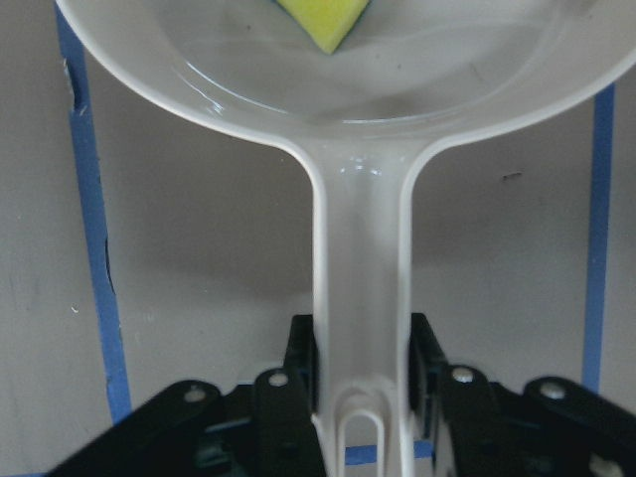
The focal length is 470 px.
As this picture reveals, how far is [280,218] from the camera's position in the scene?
218 millimetres

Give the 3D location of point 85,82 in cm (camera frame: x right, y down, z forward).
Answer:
(-10.5, -6.7, 20.2)

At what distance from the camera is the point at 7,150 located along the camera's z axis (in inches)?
8.03

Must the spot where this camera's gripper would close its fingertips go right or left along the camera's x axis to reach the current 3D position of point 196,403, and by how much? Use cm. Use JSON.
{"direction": "left", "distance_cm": 4.0}

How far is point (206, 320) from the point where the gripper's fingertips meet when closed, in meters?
0.094

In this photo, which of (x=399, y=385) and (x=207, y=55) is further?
(x=207, y=55)

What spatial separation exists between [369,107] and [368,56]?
21 mm

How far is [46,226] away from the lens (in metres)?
0.210

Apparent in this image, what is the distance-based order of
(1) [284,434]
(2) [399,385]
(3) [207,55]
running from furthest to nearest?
(3) [207,55]
(2) [399,385]
(1) [284,434]

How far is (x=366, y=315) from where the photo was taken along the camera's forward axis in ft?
0.478

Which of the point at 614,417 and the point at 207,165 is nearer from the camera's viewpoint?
the point at 614,417

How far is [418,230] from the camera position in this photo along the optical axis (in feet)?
0.734

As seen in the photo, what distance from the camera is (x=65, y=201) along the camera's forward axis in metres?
0.209

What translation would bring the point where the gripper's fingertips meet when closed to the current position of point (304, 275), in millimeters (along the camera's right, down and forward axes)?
(-22, -20, 64)

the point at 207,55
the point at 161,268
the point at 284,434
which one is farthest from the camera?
the point at 161,268

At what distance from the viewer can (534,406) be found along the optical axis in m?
0.104

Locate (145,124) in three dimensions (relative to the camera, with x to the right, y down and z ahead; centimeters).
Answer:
(-8.0, -5.0, 20.7)

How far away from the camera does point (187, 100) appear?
165mm

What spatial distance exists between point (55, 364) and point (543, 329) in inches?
9.46

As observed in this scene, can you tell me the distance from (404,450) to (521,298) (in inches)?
4.81

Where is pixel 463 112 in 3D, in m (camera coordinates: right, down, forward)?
(0.058, -0.052, 0.196)

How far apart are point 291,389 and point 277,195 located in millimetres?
123

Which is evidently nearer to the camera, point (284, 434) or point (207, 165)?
point (284, 434)

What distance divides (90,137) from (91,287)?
0.225ft

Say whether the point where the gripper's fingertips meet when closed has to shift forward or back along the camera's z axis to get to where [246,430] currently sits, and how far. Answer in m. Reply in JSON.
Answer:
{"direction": "back", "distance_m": 0.061}

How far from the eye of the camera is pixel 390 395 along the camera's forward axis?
144mm

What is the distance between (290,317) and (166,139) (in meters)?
0.100
